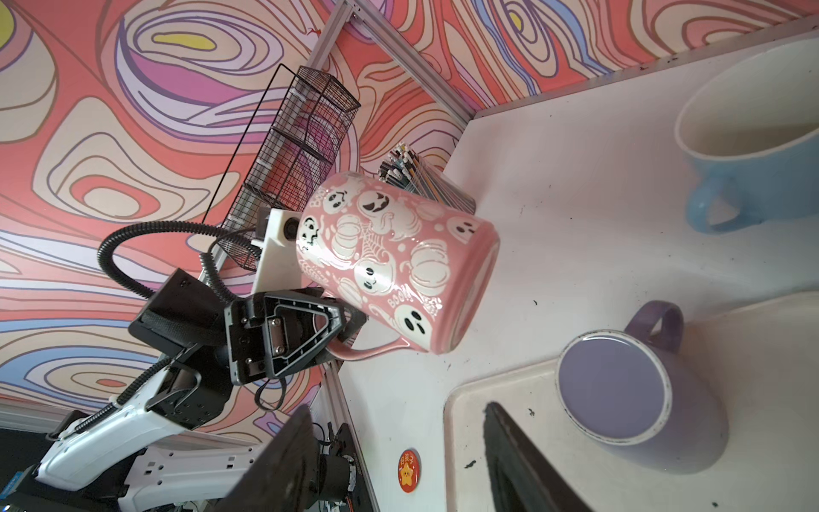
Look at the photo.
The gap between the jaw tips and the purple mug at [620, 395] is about 19cm.
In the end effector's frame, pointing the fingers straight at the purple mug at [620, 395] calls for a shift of 16cm right and 8cm down.
